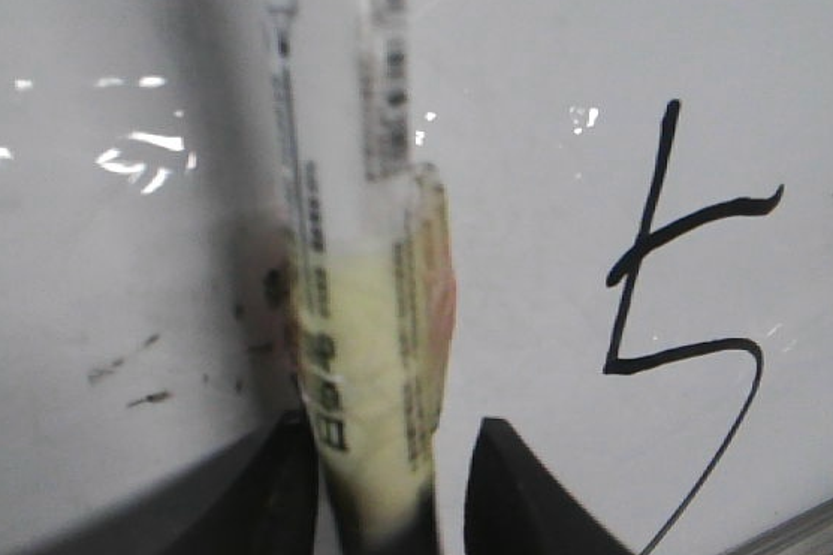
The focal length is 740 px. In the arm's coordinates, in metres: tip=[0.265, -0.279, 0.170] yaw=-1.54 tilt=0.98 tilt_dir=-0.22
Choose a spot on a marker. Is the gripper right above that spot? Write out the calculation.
Marker: pixel (373, 284)
Spot straight below the gripper: (390, 471)
Offset right in the picture ≈ -0.018 m
Offset up in the picture ≈ 0.010 m
Picture right, in the arm's axes = (cos(yaw), sin(yaw)) = (cos(-1.54), sin(-1.54)) = (0.031, -1.000)
Picture up, in the arm's axes = (-sin(yaw), cos(yaw)) = (1.000, 0.031)
Move = offset right * picture right + offset up * picture up = -0.018 * (0.031, -1.000) + 0.010 * (1.000, 0.031) = (0.009, 0.018) m
Target = tip + move = (0.265, -0.279) + (0.009, 0.018) = (0.274, -0.261) m
Distance to move = sqrt(0.009^2 + 0.018^2) = 0.02012 m
Lined up (within 0.02 m)? 0.02012 >= 0.02, so no
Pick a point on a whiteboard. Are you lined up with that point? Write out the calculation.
Whiteboard: pixel (97, 344)
Spot straight below the gripper: (390, 471)
Offset right in the picture ≈ -0.046 m
Offset up in the picture ≈ 0.008 m
Picture right, in the arm's axes = (cos(yaw), sin(yaw)) = (cos(-1.54), sin(-1.54)) = (0.031, -1.000)
Picture up, in the arm's axes = (-sin(yaw), cos(yaw)) = (1.000, 0.031)
Move = offset right * picture right + offset up * picture up = -0.046 * (0.031, -1.000) + 0.008 * (1.000, 0.031) = (0.007, 0.046) m
Target = tip + move = (0.265, -0.279) + (0.007, 0.046) = (0.272, -0.233) m
Distance to move = sqrt(0.007^2 + 0.046^2) = 0.047 m
Lined up (within 0.02 m)? 0.047 >= 0.02, so no
